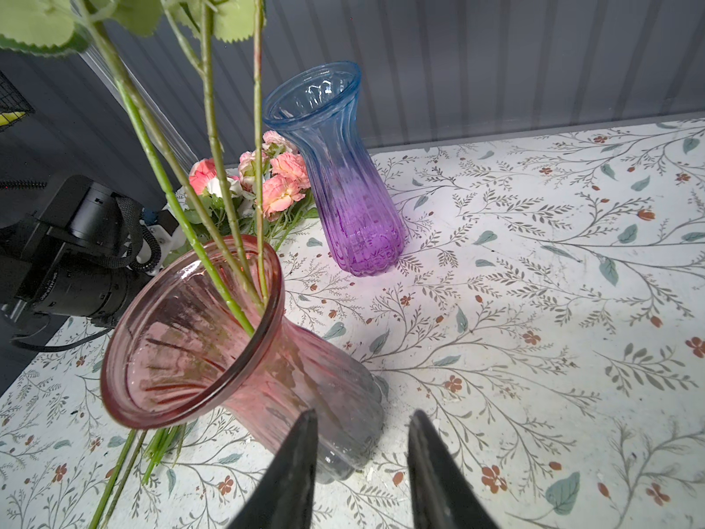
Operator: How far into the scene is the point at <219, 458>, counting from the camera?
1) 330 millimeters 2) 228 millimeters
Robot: 1) 330 millimeters
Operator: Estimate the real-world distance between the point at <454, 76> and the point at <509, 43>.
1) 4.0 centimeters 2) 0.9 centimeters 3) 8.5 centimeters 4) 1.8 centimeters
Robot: 3) 8.5 centimeters
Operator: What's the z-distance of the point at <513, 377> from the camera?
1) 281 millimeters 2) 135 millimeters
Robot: 1) 281 millimeters
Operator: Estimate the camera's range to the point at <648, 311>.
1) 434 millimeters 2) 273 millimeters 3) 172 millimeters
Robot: 2) 273 millimeters
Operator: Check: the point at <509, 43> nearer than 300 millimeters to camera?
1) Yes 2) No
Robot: 2) No
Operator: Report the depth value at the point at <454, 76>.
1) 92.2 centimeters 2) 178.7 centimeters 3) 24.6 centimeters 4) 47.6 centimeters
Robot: 4) 47.6 centimeters
